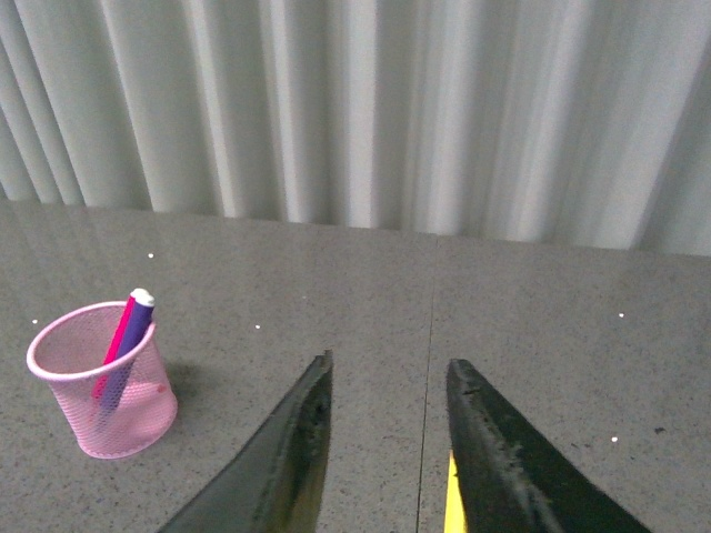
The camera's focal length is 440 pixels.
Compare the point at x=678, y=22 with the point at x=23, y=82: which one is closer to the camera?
The point at x=678, y=22

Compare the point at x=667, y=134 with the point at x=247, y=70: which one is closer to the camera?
The point at x=667, y=134

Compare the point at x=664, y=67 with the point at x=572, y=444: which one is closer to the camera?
The point at x=572, y=444

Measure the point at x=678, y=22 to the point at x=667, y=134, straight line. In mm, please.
127 mm

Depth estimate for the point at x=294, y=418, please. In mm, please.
75 mm

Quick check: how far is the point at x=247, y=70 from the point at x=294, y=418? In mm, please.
683 mm

